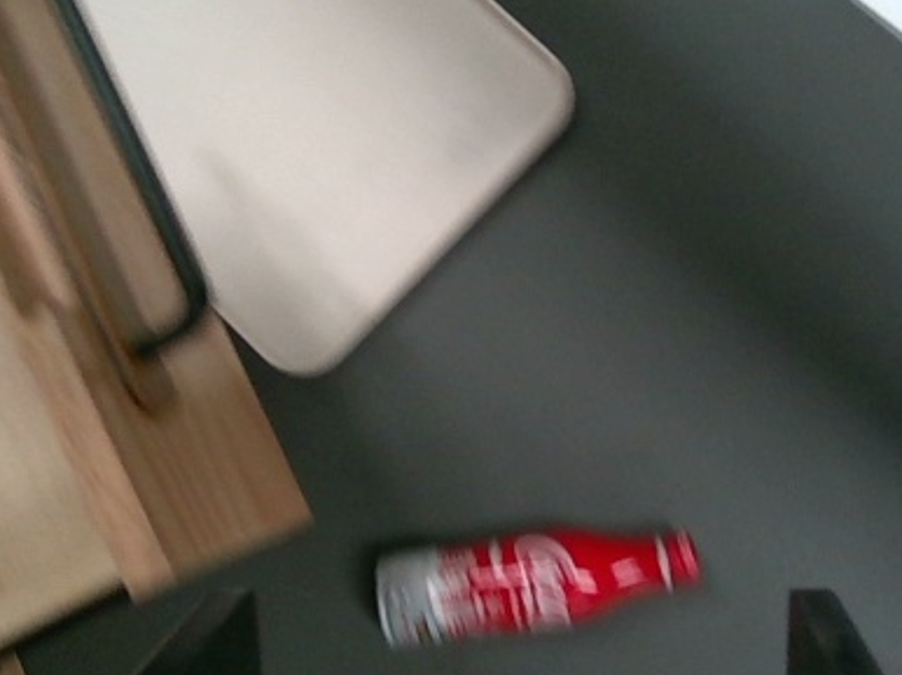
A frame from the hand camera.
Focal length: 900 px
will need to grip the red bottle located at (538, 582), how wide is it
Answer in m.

Somewhere near 0.060 m.

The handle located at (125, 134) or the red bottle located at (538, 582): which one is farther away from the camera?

The red bottle is farther.

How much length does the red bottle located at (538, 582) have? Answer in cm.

close to 19.5 cm

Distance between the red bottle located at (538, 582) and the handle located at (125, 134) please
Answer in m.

Around 0.345 m.

